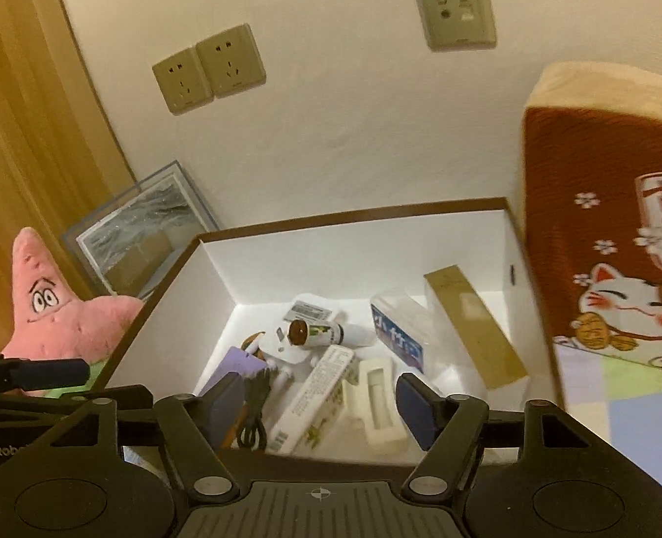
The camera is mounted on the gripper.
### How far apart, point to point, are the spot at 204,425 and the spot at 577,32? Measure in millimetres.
Best guess: 507mm.

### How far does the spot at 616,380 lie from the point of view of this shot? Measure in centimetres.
Maybe 25.0cm.

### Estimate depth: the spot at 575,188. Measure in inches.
I'd estimate 8.5in.

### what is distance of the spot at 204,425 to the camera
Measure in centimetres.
Depth: 9.0cm.

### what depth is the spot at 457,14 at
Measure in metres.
I'd estimate 0.328m.

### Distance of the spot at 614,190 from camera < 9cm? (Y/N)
N

